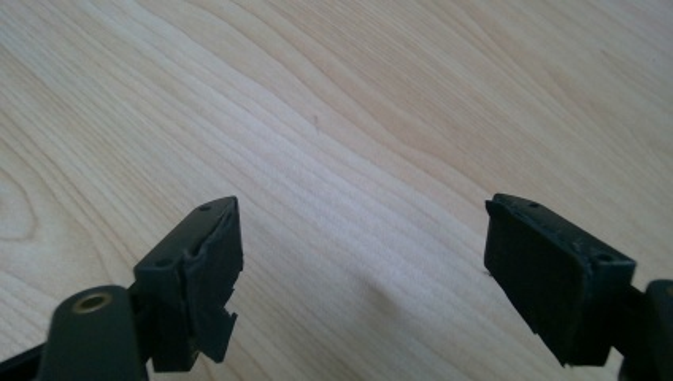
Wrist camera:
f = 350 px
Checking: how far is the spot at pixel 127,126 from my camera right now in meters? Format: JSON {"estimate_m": 0.135}
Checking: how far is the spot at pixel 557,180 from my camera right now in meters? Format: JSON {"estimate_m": 0.174}
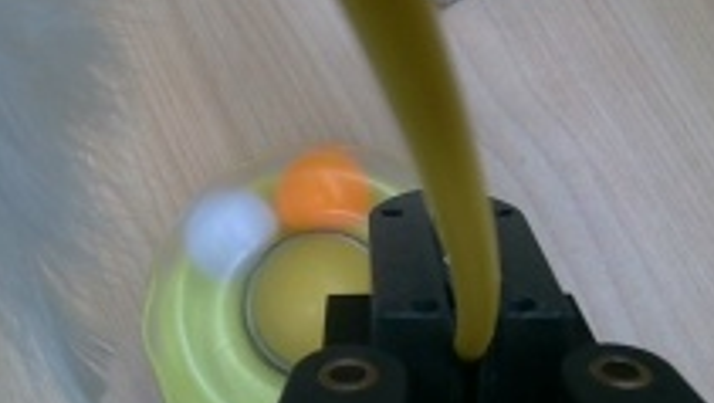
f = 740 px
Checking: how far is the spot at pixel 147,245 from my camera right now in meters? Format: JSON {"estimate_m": 0.239}
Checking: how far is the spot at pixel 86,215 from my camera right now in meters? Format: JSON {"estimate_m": 0.238}
